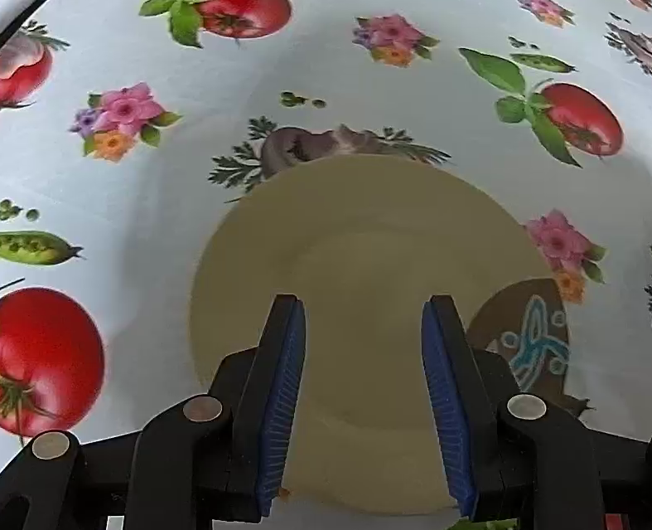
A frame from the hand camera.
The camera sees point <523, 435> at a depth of 72 mm.
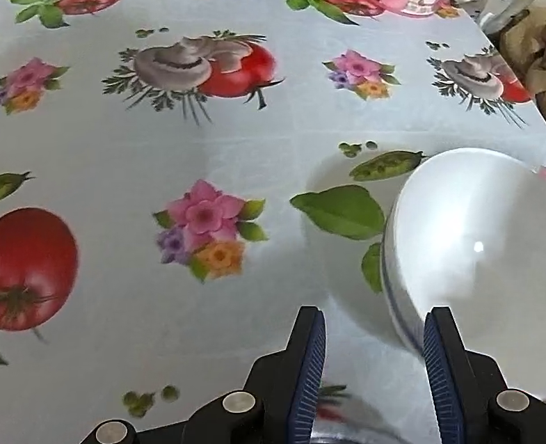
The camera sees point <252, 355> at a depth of 188 mm.
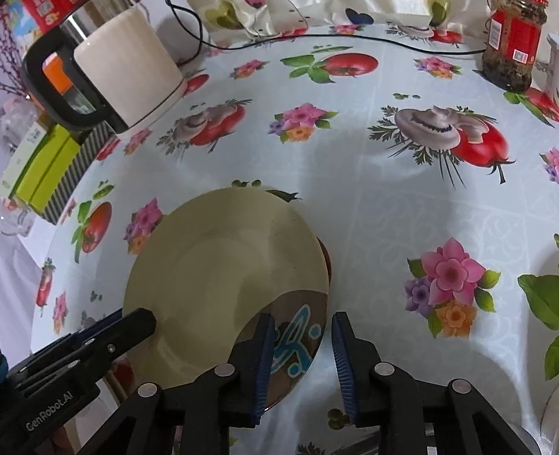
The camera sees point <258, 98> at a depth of 255 mm.
